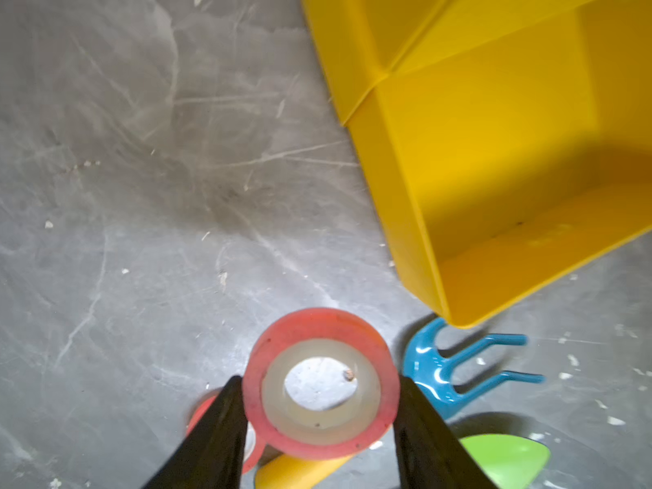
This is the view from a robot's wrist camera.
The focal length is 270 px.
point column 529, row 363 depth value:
233 mm
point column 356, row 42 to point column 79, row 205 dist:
184 mm
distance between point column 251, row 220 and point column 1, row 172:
148 mm
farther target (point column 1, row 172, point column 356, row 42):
Point column 1, row 172
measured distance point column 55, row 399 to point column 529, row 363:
349 mm
